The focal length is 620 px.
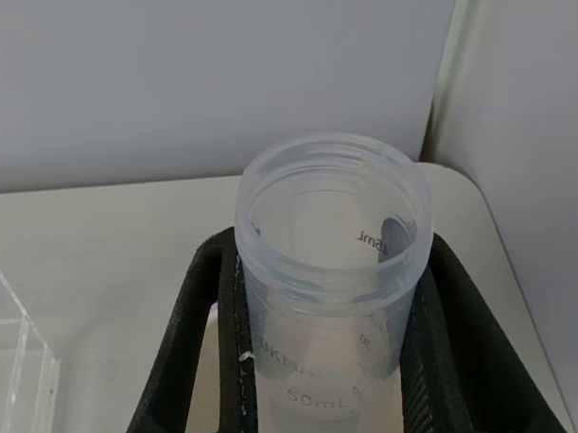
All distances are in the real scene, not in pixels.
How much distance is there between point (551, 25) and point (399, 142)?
118 millimetres

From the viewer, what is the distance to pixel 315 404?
11.6 cm

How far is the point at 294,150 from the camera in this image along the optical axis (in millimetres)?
120

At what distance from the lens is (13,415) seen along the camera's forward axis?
22.4 cm

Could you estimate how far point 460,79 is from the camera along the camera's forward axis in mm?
308

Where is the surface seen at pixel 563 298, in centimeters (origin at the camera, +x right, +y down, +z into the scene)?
(10.2, 3.1, 23.1)

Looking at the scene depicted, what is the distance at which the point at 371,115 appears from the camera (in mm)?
321

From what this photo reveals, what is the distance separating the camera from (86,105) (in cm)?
29.3

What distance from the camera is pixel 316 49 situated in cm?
28.9

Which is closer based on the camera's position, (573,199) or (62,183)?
(573,199)

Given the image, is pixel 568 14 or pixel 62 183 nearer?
pixel 568 14

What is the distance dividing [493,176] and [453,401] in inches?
8.73

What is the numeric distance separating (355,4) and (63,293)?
7.05 inches

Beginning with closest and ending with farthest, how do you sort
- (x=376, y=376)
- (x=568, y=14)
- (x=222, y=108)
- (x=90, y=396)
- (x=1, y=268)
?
1. (x=376, y=376)
2. (x=568, y=14)
3. (x=90, y=396)
4. (x=1, y=268)
5. (x=222, y=108)

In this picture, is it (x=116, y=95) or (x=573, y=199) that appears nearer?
(x=573, y=199)

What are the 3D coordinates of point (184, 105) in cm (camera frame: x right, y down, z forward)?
(-5.0, -5.3, 30.1)

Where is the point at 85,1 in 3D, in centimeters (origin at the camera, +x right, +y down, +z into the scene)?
(-8.3, -8.7, 25.7)

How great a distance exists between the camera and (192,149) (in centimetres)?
32.1

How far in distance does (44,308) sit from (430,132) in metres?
0.213

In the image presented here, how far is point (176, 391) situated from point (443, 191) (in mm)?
244

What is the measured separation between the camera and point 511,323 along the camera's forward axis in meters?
0.258

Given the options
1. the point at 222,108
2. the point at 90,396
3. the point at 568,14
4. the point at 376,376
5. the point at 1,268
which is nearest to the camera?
the point at 376,376

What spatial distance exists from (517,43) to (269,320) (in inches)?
7.58
